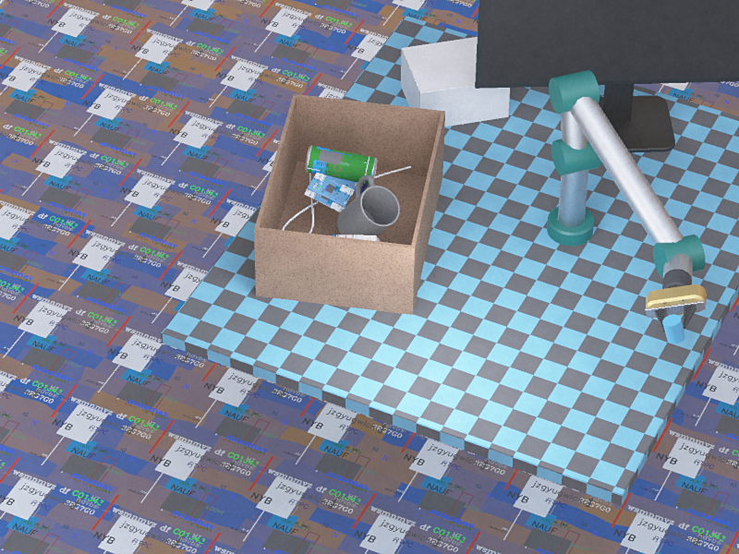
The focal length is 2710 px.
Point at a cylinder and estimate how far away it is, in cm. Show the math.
Location: (673, 329)
Edges: (670, 315), (678, 342)
Apparent size = sqrt((678 - 670)^2 + (342 - 315)^2) = 28 px
Actual size: about 5.1 cm
Depth = focal length * actual size / apparent size = 2710 * 5.1 / 28 = 493.6 cm
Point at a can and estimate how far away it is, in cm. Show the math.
Location: (340, 163)
Edges: (307, 158), (375, 171)
Apparent size = sqrt((375 - 307)^2 + (171 - 158)^2) = 69 px
Actual size: about 13.2 cm
Depth = focal length * actual size / apparent size = 2710 * 13.2 / 69 = 518.4 cm
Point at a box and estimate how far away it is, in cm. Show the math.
Location: (450, 82)
Edges: (448, 42), (460, 124)
Apparent size = sqrt((460 - 448)^2 + (124 - 42)^2) = 83 px
Actual size: about 17.5 cm
Depth = focal length * actual size / apparent size = 2710 * 17.5 / 83 = 571.4 cm
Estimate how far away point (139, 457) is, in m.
5.79
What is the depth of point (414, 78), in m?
5.44
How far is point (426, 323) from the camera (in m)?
5.07
